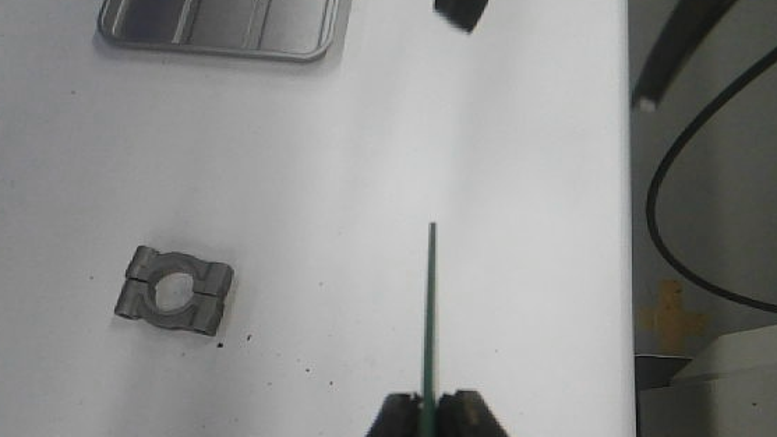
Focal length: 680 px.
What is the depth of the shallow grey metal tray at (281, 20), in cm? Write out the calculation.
Actual size ≈ 14.4 cm
Edge pixels: (99, 20), (335, 20)
Size in pixels = 335 − 99 = 236 px
Distance = focal length × actual size ÷ size in pixels = 680 × 14.4 ÷ 236 = 41.5 cm
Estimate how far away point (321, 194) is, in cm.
38.8
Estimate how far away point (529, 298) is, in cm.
36.3
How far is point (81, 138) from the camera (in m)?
0.40
